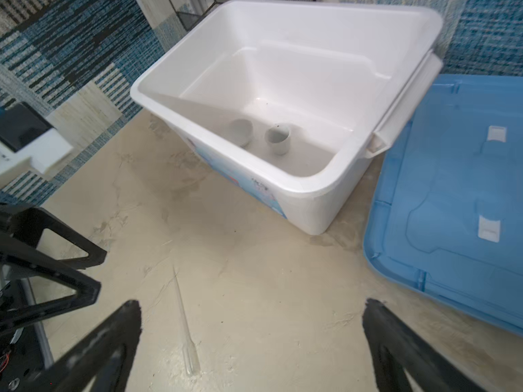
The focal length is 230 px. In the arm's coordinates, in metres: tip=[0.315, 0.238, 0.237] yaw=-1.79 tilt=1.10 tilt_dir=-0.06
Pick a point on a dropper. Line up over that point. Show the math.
Dropper: pixel (182, 316)
Going straight down, the gripper lands at: (303, 342)
Offset right in the image: about -0.166 m
Offset up in the image: about 0.032 m
Image right, in the arm's axes = (cos(yaw), sin(yaw)) = (cos(-1.79), sin(-1.79)) = (-0.217, -0.976)
Image up, in the arm's axes = (-sin(yaw), cos(yaw)) = (0.976, -0.217)
Move = offset right * image right + offset up * image up = -0.166 * (-0.217, -0.976) + 0.032 * (0.976, -0.217) = (0.067, 0.155) m
New position = tip + move = (0.315, 0.238) + (0.067, 0.155) = (0.382, 0.393) m
Length of the move = sqrt(0.067^2 + 0.155^2) = 0.169 m
Lined up to begin with (within 0.02 m)? 0.169 >= 0.02, so no
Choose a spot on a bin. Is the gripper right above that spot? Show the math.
Bin: pixel (283, 5)
Going straight down, the gripper lands at: (303, 342)
Offset right in the image: about 0.039 m (measured in the arm's xy plane; from this camera angle, the point appears left of the landing spot)
Offset up in the image: about 0.363 m
Image right, in the arm's axes = (cos(yaw), sin(yaw)) = (cos(-1.79), sin(-1.79)) = (-0.217, -0.976)
Image up, in the arm's axes = (-sin(yaw), cos(yaw)) = (0.976, -0.217)
Move = offset right * image right + offset up * image up = 0.039 * (-0.217, -0.976) + 0.363 * (0.976, -0.217) = (0.346, -0.117) m
New position = tip + move = (0.315, 0.238) + (0.346, -0.117) = (0.661, 0.121) m
Length of the move = sqrt(0.346^2 + (-0.117)^2) = 0.365 m
Lined up (within 0.02 m)? 0.365 >= 0.02, so no
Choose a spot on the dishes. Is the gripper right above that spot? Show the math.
Dishes: pixel (242, 131)
Going straight down, the gripper lands at: (303, 342)
Offset right in the image: about -0.071 m
Offset up in the image: about 0.319 m
Image right, in the arm's axes = (cos(yaw), sin(yaw)) = (cos(-1.79), sin(-1.79)) = (-0.217, -0.976)
Image up, in the arm's axes = (-sin(yaw), cos(yaw)) = (0.976, -0.217)
Move = offset right * image right + offset up * image up = -0.071 * (-0.217, -0.976) + 0.319 * (0.976, -0.217) = (0.327, 0.000) m
New position = tip + move = (0.315, 0.238) + (0.327, 0.000) = (0.642, 0.238) m
Length of the move = sqrt(0.327^2 + 0.000^2) = 0.327 m
Lined up (within 0.02 m)? 0.327 >= 0.02, so no
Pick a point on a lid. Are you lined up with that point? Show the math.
Lid: pixel (477, 197)
Going straight down, the gripper lands at: (303, 342)
Offset right in the image: about 0.234 m
Offset up in the image: about 0.138 m
Image right, in the arm's axes = (cos(yaw), sin(yaw)) = (cos(-1.79), sin(-1.79)) = (-0.217, -0.976)
Image up, in the arm's axes = (-sin(yaw), cos(yaw)) = (0.976, -0.217)
Move = offset right * image right + offset up * image up = 0.234 * (-0.217, -0.976) + 0.138 * (0.976, -0.217) = (0.084, -0.258) m
New position = tip + move = (0.315, 0.238) + (0.084, -0.258) = (0.399, -0.020) m
Length of the move = sqrt(0.084^2 + (-0.258)^2) = 0.271 m
Lined up (within 0.02 m)? 0.271 >= 0.02, so no
